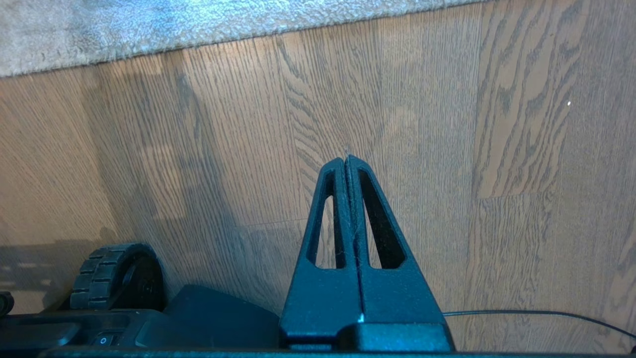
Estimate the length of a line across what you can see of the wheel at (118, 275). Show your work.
Actual size ≈ 12.7 cm
Edge pixels: (77, 275), (162, 277)
Size in the image = sqrt((162 - 77)^2 + (277 - 275)^2) = 85 px
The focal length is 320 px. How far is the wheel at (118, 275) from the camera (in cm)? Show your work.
Depth = focal length * actual size / size in the image = 320 * 12.7 / 85 = 47.8 cm
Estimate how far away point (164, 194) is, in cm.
49.5
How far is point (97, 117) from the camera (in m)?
0.447
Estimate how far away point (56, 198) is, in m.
0.501
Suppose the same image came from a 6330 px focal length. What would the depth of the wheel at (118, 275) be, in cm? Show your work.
Depth = focal length * actual size / size in the image = 6330 * 12.7 / 85 = 945.8 cm
